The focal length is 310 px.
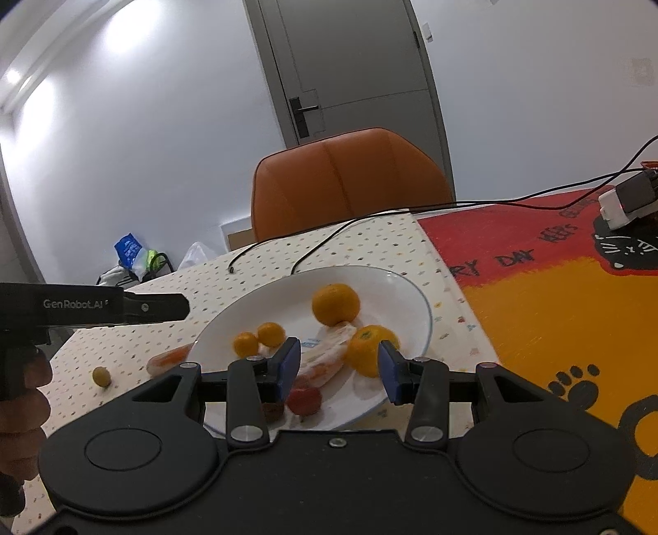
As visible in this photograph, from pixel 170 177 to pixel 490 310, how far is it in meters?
1.935

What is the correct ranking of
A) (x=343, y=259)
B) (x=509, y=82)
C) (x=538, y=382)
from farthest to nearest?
(x=509, y=82) > (x=343, y=259) > (x=538, y=382)

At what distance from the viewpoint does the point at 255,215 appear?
61.3 centimetres

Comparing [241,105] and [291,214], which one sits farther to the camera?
[241,105]

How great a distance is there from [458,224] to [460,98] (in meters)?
1.135

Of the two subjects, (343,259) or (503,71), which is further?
(503,71)

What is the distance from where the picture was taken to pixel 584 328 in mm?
200

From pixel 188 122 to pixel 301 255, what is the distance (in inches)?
61.83

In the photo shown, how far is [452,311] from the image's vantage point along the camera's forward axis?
0.260 metres

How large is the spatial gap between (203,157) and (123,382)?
1.642 m

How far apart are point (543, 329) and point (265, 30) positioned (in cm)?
185.0

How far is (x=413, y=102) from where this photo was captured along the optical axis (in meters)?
1.488

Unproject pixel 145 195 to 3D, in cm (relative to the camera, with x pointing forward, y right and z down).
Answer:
(168.8, -126.1, -50.6)

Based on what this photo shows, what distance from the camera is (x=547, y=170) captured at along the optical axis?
2.501 ft

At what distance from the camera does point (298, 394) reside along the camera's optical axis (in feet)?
0.652

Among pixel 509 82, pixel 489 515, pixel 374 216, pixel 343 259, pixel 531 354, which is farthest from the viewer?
pixel 509 82

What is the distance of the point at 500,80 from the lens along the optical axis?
81.6cm

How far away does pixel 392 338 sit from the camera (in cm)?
21.5

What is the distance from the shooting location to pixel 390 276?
28.3cm

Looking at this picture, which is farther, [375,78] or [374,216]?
[375,78]

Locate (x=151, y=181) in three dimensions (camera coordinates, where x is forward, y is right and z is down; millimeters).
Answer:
(1650, -1193, -587)

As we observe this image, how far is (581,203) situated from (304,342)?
1.633 ft

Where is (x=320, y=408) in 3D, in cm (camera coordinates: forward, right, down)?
(20.6, -1.2, 9.7)
